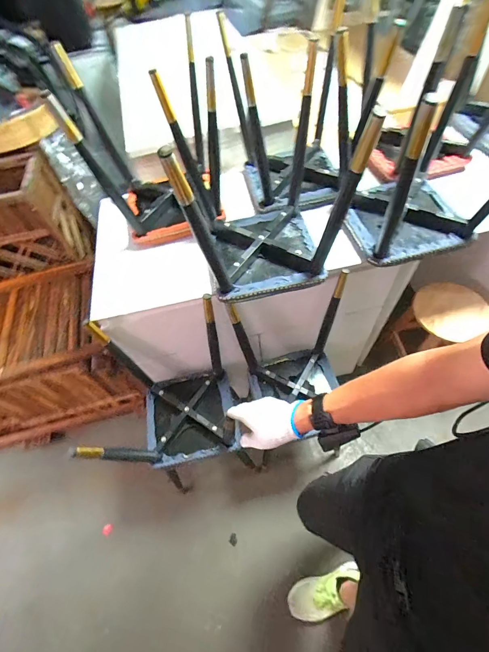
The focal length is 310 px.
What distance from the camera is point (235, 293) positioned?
2.673 ft

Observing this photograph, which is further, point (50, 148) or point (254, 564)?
point (50, 148)

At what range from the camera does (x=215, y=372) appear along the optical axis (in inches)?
44.53

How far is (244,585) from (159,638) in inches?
13.17

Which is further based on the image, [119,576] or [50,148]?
[50,148]

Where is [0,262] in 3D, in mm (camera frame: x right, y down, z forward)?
(-1042, -270, 1344)

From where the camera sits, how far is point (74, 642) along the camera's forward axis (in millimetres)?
1182

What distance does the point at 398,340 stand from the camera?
4.926 feet

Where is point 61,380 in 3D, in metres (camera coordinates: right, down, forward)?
(-0.722, 0.214, 1.239)

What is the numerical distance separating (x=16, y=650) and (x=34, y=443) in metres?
0.749

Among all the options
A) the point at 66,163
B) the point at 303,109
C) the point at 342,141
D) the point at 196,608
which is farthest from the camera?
the point at 66,163

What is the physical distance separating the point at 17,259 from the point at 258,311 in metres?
1.100

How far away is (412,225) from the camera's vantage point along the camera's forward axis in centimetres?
84.9

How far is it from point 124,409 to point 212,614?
886mm

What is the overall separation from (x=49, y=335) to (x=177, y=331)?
0.590 meters

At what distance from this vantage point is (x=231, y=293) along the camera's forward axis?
2.671ft

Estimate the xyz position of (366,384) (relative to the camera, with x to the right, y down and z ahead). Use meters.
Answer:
(0.177, 0.084, 0.455)

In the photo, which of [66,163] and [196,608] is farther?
[66,163]

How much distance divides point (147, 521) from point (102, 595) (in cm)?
31.0

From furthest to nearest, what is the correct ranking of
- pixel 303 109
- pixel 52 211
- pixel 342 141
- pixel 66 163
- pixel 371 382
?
pixel 66 163
pixel 52 211
pixel 342 141
pixel 303 109
pixel 371 382

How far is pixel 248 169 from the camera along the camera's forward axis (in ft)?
3.619

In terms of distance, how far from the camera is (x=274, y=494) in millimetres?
1329

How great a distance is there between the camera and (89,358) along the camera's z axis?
1111 millimetres
